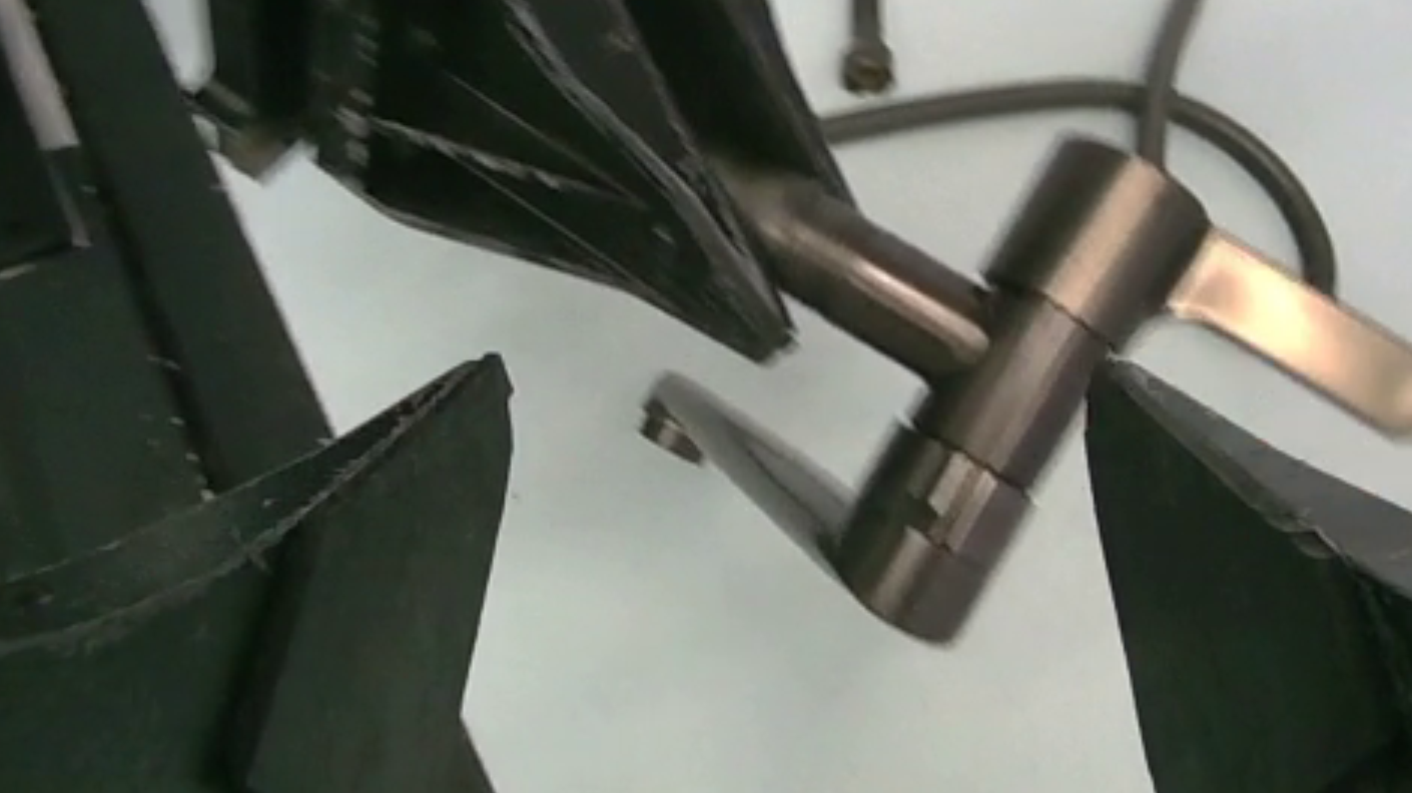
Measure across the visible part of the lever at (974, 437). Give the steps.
Actual size: about 8.6 cm
Opposite edges: (861, 600), (1159, 171)
Size in the image = sqrt((1159 - 861)^2 + (600 - 171)^2) = 522 px
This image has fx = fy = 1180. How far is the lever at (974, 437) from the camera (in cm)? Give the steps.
Distance = focal length * actual size / size in the image = 1180 * 8.6 / 522 = 19.4 cm
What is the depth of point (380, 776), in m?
0.11
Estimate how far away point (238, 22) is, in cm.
17.3
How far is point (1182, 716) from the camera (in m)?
0.11
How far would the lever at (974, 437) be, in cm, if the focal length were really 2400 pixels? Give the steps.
Distance = focal length * actual size / size in the image = 2400 * 8.6 / 522 = 39.5 cm
